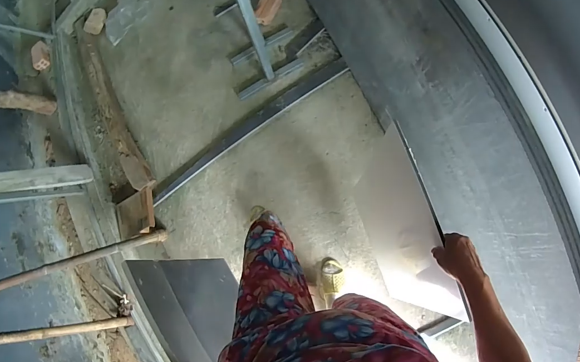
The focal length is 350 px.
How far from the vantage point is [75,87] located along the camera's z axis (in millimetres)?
1345

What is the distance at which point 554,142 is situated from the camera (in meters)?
0.60

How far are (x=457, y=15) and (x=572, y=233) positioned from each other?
1.955ft

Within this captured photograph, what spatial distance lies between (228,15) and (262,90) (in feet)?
1.28

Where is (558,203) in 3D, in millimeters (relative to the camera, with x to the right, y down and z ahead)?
(615, 43, 617)

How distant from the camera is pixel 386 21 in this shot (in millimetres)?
919

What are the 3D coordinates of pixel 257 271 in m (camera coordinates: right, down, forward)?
(-0.062, 0.164, 0.615)

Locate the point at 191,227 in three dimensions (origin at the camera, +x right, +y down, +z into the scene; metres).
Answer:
(-0.384, 0.174, 1.299)

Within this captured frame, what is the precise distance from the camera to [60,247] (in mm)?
1356

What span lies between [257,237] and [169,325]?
0.866 ft

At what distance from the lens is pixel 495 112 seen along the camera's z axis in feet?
2.29

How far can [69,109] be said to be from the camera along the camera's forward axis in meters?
1.26

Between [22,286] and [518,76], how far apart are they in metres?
1.79

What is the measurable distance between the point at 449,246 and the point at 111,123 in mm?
1327

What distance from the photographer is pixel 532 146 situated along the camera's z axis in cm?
64.2

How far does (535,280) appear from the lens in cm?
72.3

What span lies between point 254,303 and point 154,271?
28.8cm

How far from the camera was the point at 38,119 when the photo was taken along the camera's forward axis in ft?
4.75
